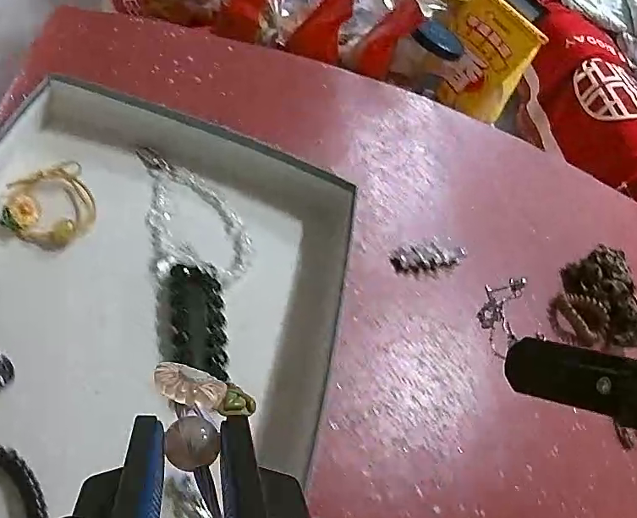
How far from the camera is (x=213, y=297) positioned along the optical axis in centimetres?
27.1

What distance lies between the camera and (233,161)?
32.5cm

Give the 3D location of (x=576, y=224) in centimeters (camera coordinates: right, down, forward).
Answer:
(27.6, -3.9, 50.4)

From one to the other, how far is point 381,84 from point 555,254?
0.225m

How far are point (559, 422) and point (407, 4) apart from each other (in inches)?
21.26

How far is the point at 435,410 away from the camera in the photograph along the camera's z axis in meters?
0.309

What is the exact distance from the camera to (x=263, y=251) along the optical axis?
0.312 m

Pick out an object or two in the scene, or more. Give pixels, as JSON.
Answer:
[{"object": "hair tie", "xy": [191, 439]}]

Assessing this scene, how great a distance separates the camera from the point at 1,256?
24.0 centimetres

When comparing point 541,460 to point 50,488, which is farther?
point 541,460

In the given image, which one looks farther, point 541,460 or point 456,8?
point 456,8

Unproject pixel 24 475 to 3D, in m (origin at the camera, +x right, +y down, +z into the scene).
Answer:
(-0.124, 0.094, 0.185)

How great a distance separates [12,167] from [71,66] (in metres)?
0.117

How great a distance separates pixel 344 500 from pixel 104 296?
0.167 meters

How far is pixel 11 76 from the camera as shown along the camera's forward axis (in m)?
1.021

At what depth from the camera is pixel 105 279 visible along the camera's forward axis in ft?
0.852

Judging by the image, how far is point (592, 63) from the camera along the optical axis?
1.387 metres
